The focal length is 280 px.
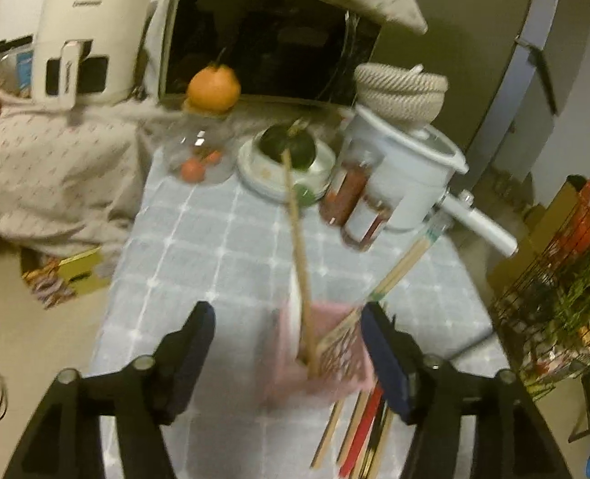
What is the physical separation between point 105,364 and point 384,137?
0.480m

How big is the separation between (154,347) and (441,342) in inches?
15.01

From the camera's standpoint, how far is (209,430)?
20.5 cm

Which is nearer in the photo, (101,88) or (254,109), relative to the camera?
(101,88)

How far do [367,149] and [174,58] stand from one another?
0.353 m

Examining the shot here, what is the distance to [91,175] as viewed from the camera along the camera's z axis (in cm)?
41.5

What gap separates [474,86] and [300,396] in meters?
0.728

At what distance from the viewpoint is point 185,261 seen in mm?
332

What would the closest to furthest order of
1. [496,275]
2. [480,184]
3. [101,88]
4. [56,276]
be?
[101,88], [56,276], [480,184], [496,275]

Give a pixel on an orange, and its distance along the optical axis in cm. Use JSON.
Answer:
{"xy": [213, 85], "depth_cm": 34.7}

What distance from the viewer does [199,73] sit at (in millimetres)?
346

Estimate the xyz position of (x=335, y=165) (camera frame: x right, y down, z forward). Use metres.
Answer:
(0.070, -0.129, 0.471)

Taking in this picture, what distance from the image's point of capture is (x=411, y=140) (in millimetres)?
391

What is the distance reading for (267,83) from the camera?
488 millimetres

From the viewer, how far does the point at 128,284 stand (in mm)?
283

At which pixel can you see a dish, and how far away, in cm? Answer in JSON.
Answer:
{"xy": [253, 170], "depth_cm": 44.3}

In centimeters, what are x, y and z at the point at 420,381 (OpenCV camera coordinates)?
(3.8, 4.3, 7.1)

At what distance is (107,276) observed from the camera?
0.548 meters

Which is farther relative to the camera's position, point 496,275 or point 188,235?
point 496,275
